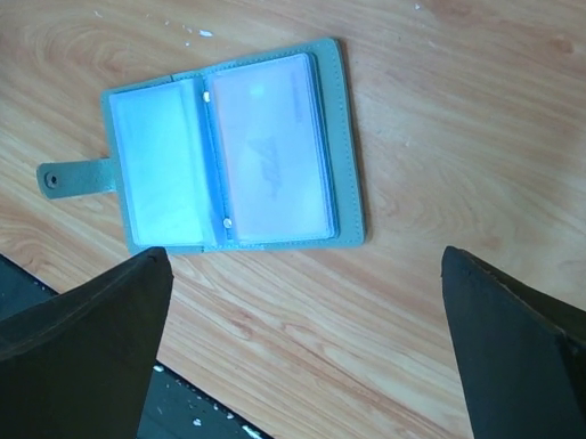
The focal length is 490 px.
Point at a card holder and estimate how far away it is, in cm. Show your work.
Location: (227, 169)
Opposite edges: (184, 73), (206, 249)
Apparent size = √((206 - 184)² + (249 - 73)²) = 177 px
True size ≈ 10.0 cm
Depth = focal length × true size / apparent size = 490 × 10.0 / 177 = 27.7 cm
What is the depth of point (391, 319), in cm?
25.4
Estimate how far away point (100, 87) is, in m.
0.30
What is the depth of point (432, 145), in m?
0.23
